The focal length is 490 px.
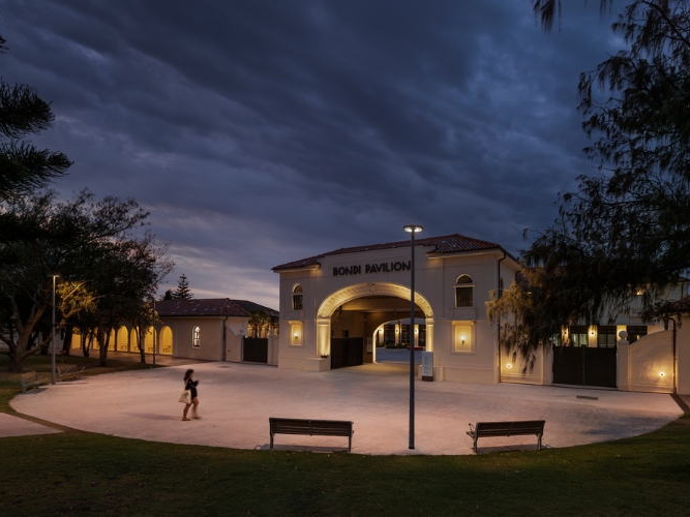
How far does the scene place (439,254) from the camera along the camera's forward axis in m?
26.7

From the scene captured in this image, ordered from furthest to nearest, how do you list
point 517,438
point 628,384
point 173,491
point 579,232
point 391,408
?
point 628,384 > point 391,408 > point 517,438 > point 579,232 > point 173,491

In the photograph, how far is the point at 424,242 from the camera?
93.6 ft

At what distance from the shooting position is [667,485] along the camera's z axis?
26.7 feet

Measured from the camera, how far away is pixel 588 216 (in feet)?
32.1

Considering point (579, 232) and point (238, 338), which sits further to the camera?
point (238, 338)

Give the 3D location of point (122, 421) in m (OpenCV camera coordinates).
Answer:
(-6.77, 4.96, 14.91)

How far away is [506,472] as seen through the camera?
9142mm

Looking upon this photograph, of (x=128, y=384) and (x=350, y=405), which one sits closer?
(x=350, y=405)

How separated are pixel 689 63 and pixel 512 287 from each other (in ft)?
20.7

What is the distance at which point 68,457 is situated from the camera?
9.55 metres

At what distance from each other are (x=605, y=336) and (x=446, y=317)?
21782 millimetres

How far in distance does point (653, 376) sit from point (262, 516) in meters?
21.5

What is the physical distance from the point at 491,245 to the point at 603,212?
623 inches

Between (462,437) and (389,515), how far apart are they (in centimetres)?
685

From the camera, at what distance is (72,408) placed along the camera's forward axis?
17219 mm

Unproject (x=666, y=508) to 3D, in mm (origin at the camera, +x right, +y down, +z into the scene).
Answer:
(4637, 3600, 6982)

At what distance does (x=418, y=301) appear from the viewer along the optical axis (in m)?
28.4

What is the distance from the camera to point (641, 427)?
47.8 feet

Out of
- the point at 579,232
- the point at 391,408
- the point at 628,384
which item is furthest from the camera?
the point at 628,384

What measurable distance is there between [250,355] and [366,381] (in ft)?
44.5

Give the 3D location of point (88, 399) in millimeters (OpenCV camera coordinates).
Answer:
(-10130, 5580, 19365)

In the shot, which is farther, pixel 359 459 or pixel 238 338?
pixel 238 338
